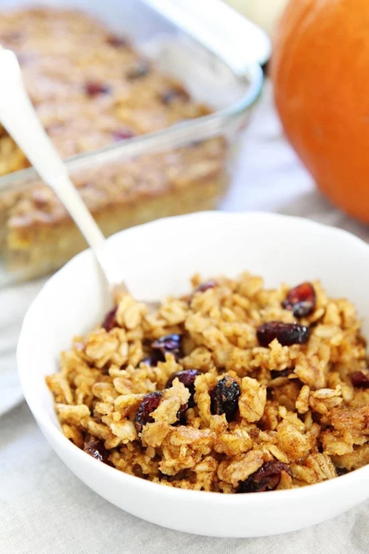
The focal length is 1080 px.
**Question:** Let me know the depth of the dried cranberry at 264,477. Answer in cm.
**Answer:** Its depth is about 32.2 cm.

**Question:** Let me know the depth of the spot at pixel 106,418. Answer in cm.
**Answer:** Its depth is about 34.4 cm.

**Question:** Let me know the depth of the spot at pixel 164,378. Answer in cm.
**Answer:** Its depth is about 36.7 cm.

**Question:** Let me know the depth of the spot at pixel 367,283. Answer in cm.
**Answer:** Its depth is about 40.5 cm.

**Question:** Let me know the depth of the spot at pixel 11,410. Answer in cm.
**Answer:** Its depth is about 40.4 cm.

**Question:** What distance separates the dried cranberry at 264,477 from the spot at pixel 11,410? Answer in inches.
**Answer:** I'd say 4.8 in.

